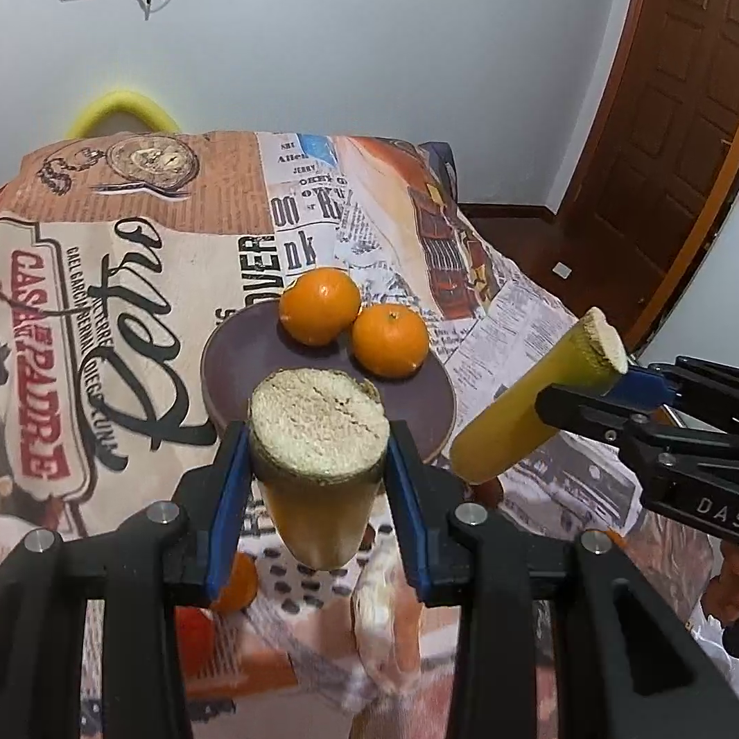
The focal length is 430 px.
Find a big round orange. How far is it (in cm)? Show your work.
Pixel: (389, 337)
Endpoints: (351, 341), (428, 341)
Span in pixels = 428 - 351 = 77 px
Real span ≈ 6.2 cm
Distance from the camera = focal length · real span / span in pixels = 430 · 6.2 / 77 = 34.6 cm
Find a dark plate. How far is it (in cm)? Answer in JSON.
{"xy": [247, 347], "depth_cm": 33.6}
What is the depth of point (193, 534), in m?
0.074
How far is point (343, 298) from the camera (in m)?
0.335
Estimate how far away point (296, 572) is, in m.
0.221
